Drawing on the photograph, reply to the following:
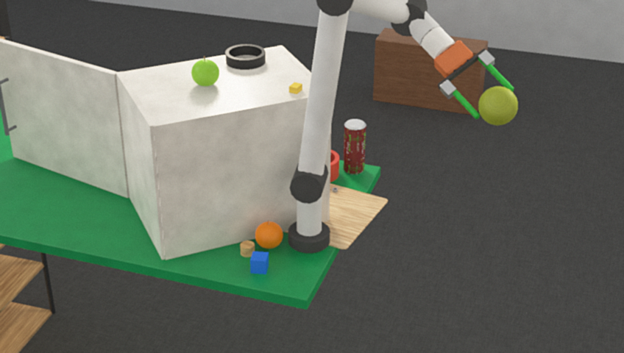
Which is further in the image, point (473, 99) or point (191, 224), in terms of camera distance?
point (473, 99)

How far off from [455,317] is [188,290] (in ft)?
3.216

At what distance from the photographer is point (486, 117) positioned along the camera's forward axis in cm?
184.8

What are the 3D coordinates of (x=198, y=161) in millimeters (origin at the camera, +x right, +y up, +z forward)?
(-237, 31, 1971)

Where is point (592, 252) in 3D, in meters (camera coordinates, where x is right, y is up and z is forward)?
(1.102, -0.299, 3.720)

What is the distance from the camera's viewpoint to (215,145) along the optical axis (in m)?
1.969

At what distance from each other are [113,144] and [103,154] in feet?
0.176

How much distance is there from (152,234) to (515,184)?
7.941ft

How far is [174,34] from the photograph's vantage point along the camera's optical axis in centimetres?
564.8

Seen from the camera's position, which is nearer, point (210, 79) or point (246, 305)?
point (210, 79)

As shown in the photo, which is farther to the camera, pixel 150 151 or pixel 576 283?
pixel 576 283

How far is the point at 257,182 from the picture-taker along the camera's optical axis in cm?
205.8

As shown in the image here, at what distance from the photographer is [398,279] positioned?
3560mm

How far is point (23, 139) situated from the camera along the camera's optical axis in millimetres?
2385

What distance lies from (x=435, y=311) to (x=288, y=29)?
277.9 centimetres

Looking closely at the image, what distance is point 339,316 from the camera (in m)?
3.370

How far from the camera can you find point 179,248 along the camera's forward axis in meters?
2.056
